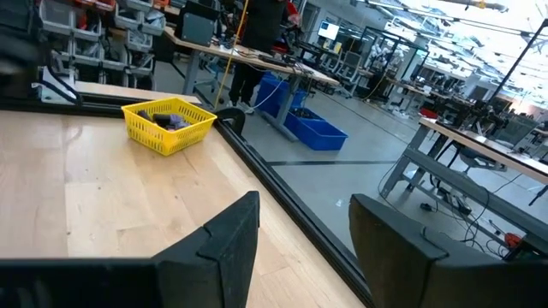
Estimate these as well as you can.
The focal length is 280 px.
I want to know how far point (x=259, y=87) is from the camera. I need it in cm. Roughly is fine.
363

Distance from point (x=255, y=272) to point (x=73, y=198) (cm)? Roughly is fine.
25

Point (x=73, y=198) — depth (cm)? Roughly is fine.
34

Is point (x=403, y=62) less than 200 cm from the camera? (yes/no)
No

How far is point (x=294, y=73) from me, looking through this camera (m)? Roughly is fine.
2.60

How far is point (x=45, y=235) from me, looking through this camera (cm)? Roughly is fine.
29

